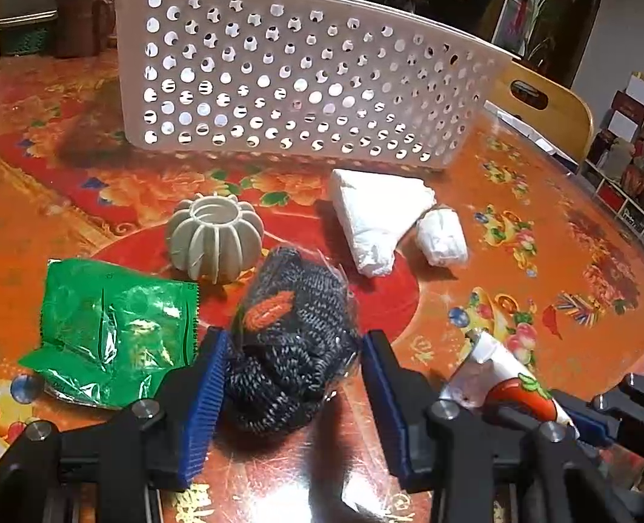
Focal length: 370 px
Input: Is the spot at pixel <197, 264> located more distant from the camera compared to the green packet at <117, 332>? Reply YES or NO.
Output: YES
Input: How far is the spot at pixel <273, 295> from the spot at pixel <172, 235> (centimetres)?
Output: 5.8 centimetres
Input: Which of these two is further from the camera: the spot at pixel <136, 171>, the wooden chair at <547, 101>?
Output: The wooden chair at <547, 101>
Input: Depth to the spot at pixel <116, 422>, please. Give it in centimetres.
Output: 6.9 centimetres
